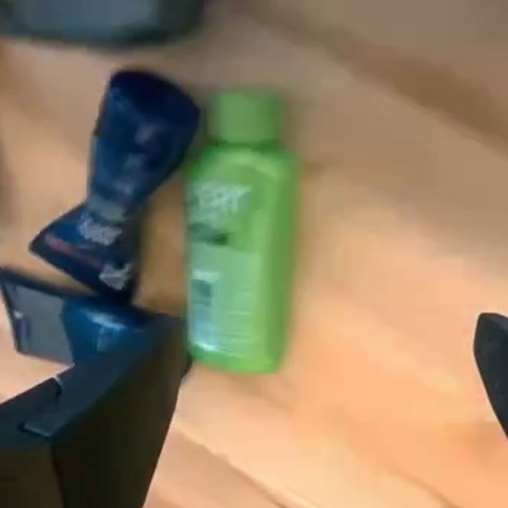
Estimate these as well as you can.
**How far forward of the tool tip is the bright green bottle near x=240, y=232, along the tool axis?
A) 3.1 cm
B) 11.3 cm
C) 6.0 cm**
C)

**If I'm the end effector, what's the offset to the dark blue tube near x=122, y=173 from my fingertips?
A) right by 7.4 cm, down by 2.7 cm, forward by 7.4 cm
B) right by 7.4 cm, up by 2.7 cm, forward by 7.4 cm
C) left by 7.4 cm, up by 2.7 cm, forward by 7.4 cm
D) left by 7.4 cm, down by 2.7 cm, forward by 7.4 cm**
C)

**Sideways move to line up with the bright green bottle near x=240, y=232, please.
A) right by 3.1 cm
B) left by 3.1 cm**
B)

